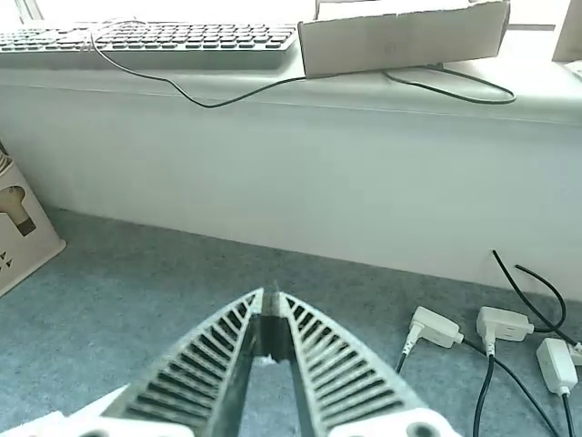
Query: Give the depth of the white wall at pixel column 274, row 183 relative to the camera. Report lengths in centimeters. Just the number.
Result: 53.0
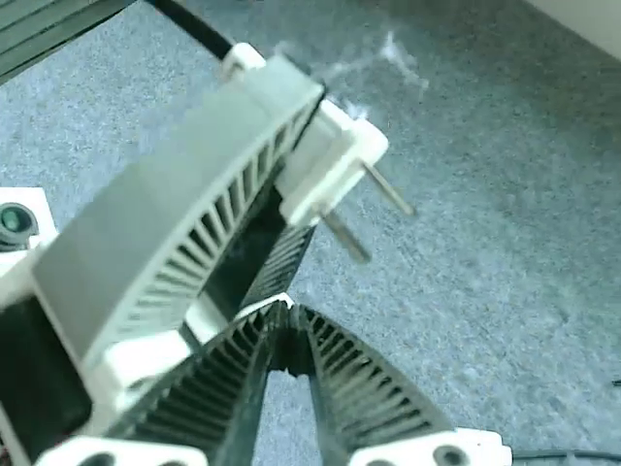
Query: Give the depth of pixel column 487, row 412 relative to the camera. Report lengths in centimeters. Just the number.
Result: 31.7
